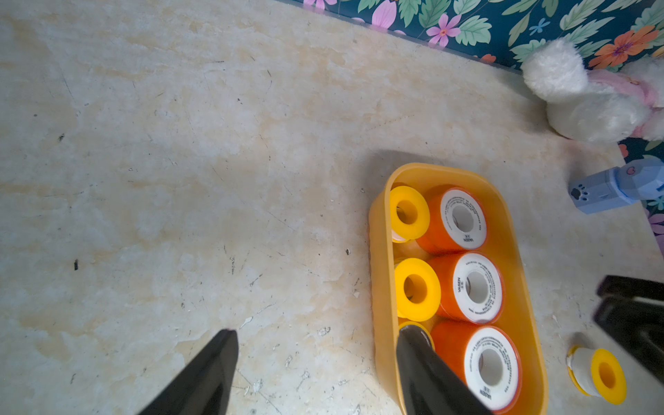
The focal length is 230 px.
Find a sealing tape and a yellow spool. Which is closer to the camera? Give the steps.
Sealing tape: pixel (476, 349), depth ~ 22.2 cm
Yellow spool: pixel (409, 208), depth ~ 27.1 cm
Depths: 22.2 < 27.1
Closer to the camera: sealing tape
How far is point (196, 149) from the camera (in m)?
0.269
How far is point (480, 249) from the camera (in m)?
0.290
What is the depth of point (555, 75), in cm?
37.8
